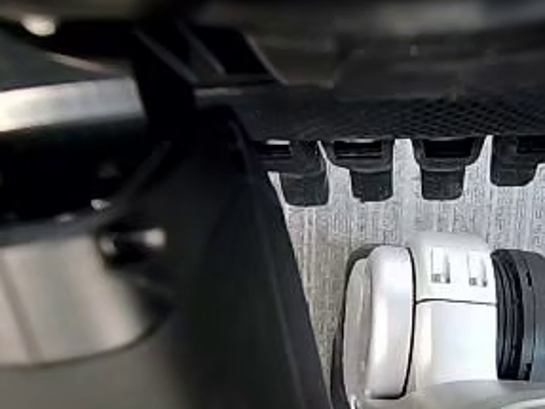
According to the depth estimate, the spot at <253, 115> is 80mm from the camera.
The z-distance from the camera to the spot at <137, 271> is 49mm.
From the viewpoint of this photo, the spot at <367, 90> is 63mm away.
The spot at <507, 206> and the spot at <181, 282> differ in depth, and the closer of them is the spot at <181, 282>.
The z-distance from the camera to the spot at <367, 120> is 84mm.
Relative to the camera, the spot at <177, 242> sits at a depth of 53mm.
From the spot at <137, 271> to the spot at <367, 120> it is 45mm.
